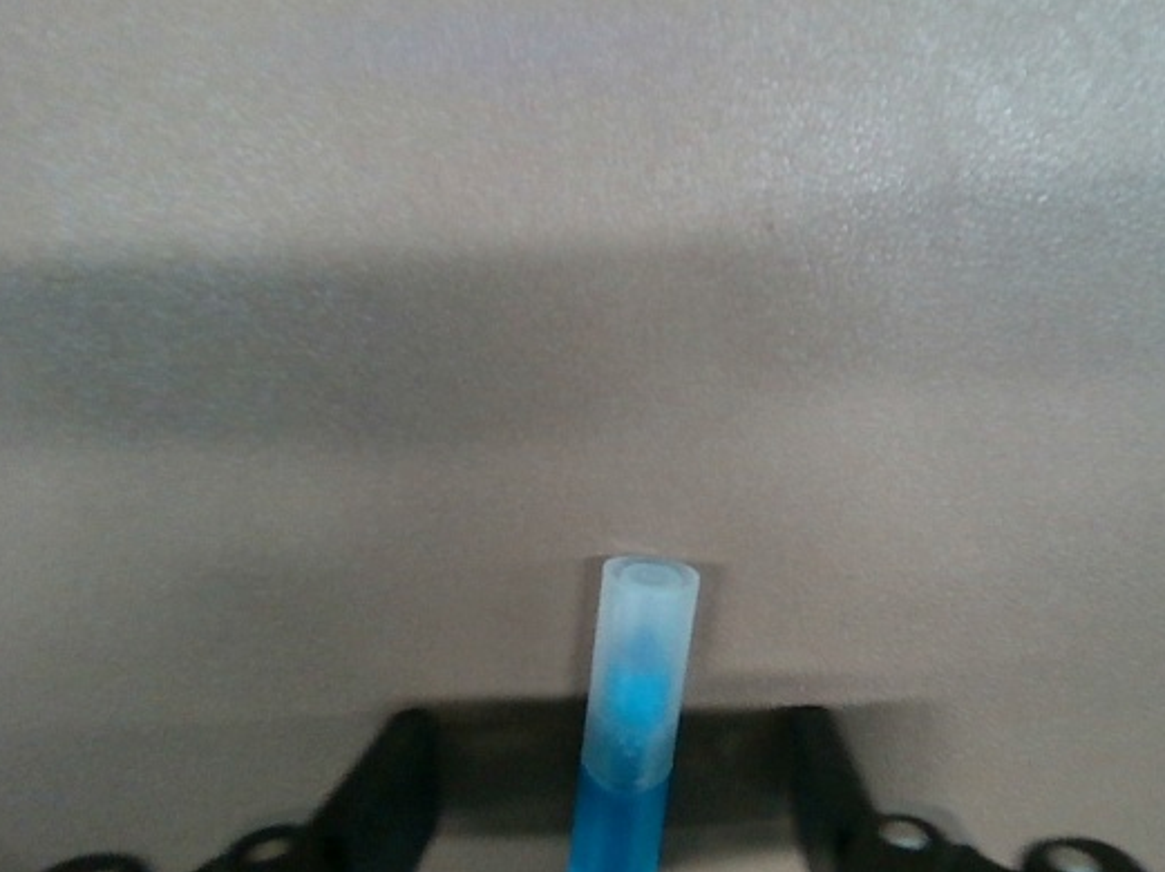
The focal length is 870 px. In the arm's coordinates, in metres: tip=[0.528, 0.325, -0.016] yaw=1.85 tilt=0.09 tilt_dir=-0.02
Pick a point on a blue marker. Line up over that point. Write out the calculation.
Blue marker: pixel (631, 785)
Going straight down, the gripper lands at: (612, 743)
Offset right in the picture ~ 0.006 m
Offset up in the picture ~ 0.009 m (as if seen from straight overhead; perspective puts the point's pixel below the landing spot)
Picture right, in the arm's axes = (cos(yaw), sin(yaw)) = (cos(1.85), sin(1.85)) = (-0.276, 0.961)
Picture up, in the arm's axes = (-sin(yaw), cos(yaw)) = (-0.961, -0.276)
Move = offset right * picture right + offset up * picture up = 0.006 * (-0.276, 0.961) + 0.009 * (-0.961, -0.276) = (-0.010, 0.003) m
New position = tip + move = (0.528, 0.325) + (-0.010, 0.003) = (0.518, 0.328) m
Distance to move = sqrt((-0.010)**2 + 0.003**2) = 0.010 m
Lined up already (within 0.02 m)? 0.010 < 0.02, so yes
